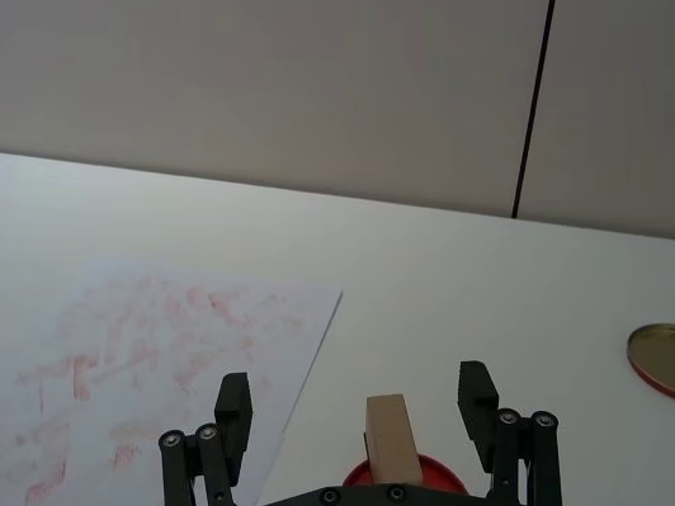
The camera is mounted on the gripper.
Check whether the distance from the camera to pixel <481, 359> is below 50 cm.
yes
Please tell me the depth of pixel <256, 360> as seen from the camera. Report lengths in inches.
12.9 in
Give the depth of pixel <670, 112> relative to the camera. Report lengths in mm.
384 mm
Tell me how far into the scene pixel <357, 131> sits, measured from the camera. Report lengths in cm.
47.6 cm
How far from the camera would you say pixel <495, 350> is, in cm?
33.3 cm
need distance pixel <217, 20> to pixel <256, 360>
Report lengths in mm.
318 mm
